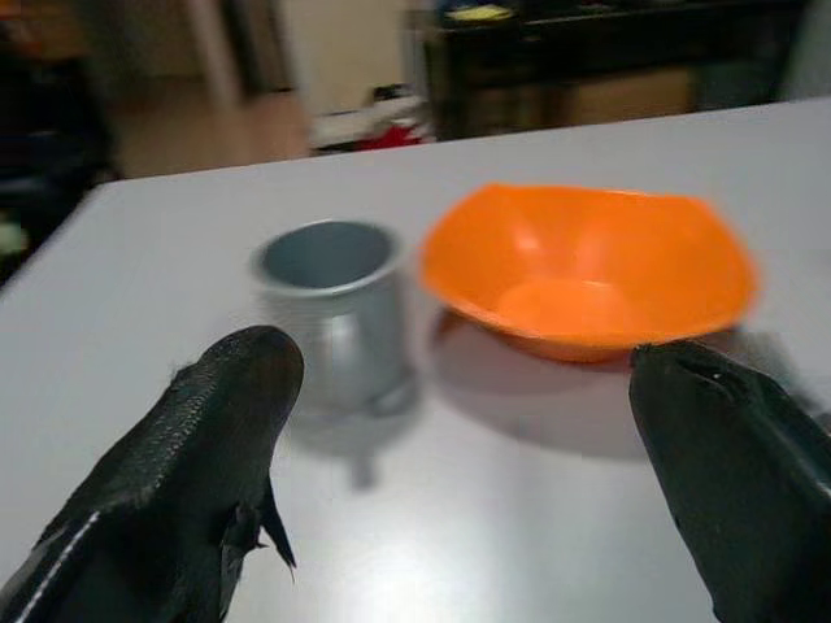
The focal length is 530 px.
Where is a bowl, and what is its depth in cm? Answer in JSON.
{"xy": [581, 273], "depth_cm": 38.1}
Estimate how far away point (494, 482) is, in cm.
24.9
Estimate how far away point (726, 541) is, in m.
0.072
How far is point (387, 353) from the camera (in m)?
0.292
